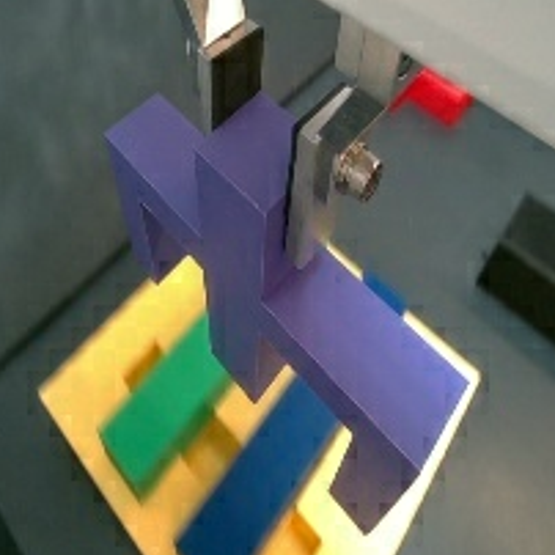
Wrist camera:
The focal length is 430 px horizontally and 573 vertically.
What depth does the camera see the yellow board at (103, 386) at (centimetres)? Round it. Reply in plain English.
Roughly 30 centimetres from the viewpoint.
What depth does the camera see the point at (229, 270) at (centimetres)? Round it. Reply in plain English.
Roughly 16 centimetres from the viewpoint.
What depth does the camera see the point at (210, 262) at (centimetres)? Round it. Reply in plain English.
Roughly 16 centimetres from the viewpoint.
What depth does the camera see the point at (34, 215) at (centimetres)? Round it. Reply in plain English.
Roughly 36 centimetres from the viewpoint.
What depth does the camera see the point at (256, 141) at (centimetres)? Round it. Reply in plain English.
Roughly 14 centimetres from the viewpoint.
